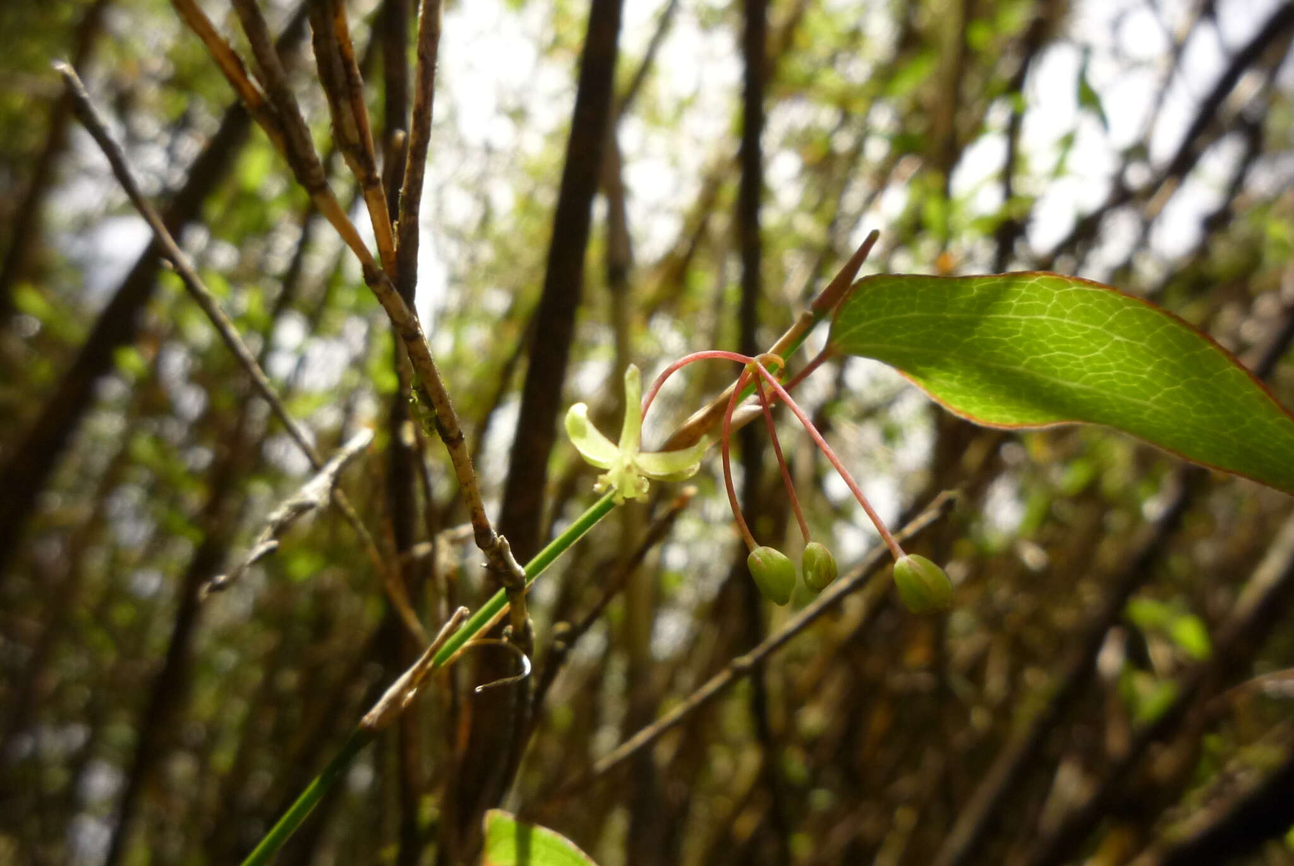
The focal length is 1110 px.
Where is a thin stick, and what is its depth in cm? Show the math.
Pixel: (222, 322)
Edge pixels: (55, 66), (419, 633)
Size in pixels = √((419 - 55)² + (633 - 66)²) = 674 px
Physical size ≈ 8.3 cm
Distance = focal length · physical size / size in pixels = 1110 · 8.3 / 674 = 13.7 cm
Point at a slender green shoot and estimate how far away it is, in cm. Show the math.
Pixel: (439, 662)
Edge pixels: (242, 863), (612, 491)
Size in pixels = √((612 - 242)² + (863 - 491)²) = 525 px
Physical size ≈ 5.3 cm
Distance = focal length · physical size / size in pixels = 1110 · 5.3 / 525 = 11.2 cm
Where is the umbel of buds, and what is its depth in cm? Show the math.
Pixel: (687, 461)
Edge pixels: (576, 404), (949, 601)
Size in pixels = √((949 - 576)² + (601 - 404)²) = 422 px
Physical size ≈ 4.3 cm
Distance = focal length · physical size / size in pixels = 1110 · 4.3 / 422 = 11.3 cm
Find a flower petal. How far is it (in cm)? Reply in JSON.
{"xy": [632, 412], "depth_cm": 10.7}
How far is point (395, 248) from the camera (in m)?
0.102
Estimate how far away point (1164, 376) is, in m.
0.116
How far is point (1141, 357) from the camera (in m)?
0.116
